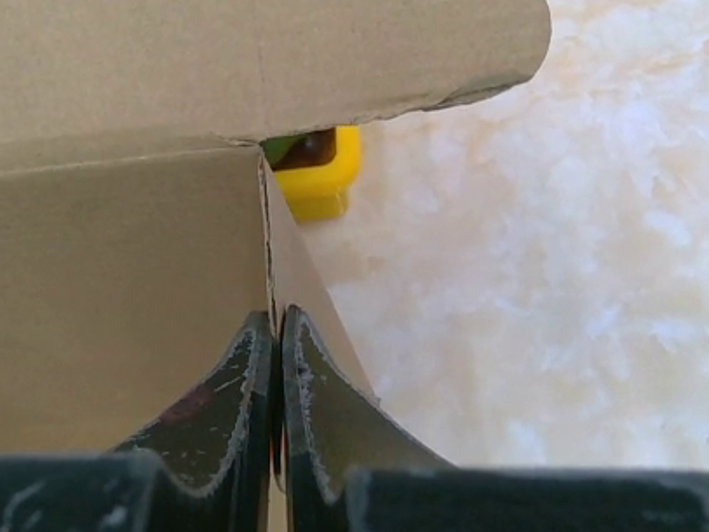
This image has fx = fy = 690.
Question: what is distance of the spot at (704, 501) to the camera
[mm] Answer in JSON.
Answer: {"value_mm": 35}

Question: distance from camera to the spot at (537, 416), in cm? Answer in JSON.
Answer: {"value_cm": 33.9}

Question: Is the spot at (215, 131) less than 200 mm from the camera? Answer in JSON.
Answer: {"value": true}

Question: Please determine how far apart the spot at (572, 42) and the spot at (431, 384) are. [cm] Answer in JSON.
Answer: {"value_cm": 23.3}

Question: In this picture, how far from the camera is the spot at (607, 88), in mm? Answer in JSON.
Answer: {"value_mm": 410}

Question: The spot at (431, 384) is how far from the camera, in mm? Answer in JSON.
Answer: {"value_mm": 353}

